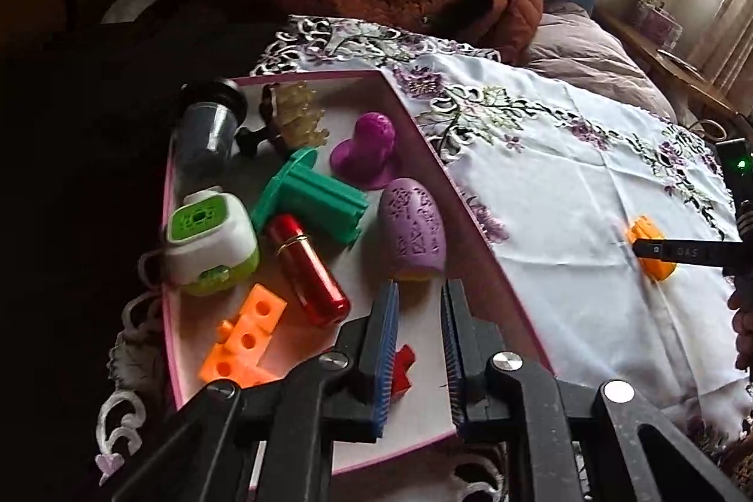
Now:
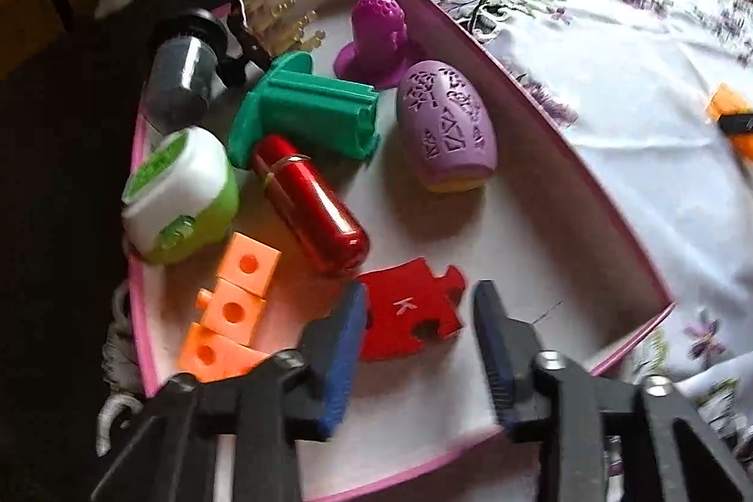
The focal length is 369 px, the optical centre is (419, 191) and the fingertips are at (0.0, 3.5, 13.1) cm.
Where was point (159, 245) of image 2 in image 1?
[197, 282]
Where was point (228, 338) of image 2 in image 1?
[243, 359]
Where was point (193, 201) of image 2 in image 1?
[234, 258]
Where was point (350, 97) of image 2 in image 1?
[349, 200]
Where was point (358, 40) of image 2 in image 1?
[356, 147]
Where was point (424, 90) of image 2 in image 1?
[401, 204]
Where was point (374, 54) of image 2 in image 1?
[367, 162]
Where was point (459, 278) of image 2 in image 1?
[409, 352]
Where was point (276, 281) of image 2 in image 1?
[279, 323]
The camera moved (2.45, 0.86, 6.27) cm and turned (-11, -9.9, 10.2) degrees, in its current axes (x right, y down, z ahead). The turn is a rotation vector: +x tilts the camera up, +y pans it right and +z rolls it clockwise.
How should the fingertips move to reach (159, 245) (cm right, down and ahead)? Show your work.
Match in image 1: (197, 282)
Lens distortion: too large to triangulate
Depth by eye ≈ 11.1 cm
Right of the camera ≈ -9.6 cm
Down from the camera ≈ 2.0 cm
From the fingertips = (right, down, depth) − fingertips = (-9.6, 2.0, 11.1) − (0.0, 3.5, 13.1) = (-9.6, -1.5, -2.0) cm
If I closed now, would that point be between the fingertips? no
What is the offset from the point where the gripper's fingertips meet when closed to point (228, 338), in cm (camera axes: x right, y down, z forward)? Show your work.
Match in image 1: (243, 359)
Lens distortion: significant, but it mostly cancels in the depth
Without the rotation = (243, 359) rotated by (11, 9.9, -10.2) degrees = (347, 292)
Disparity in x = 347 − 228 = 119 px
Pixels from centre = 347 − 419 = -72 px
Depth = (focal length × move right − pixels from centre × move ahead) ÷ disparity = (369 × 2.45 − (-72) × 6.27) ÷ 119 = (904.05 − (-451.44)) ÷ 119 = 1355.49 ÷ 119 = 11.4 cm
Right of the camera ≈ -6.9 cm
Down from the camera ≈ 5.3 cm
From the fingertips = (right, down, depth) − fingertips = (-6.9, 5.3, 11.4) − (0.0, 3.5, 13.1) = (-6.9, 1.8, -1.7) cm
If I closed now, would that point be between the fingertips? no
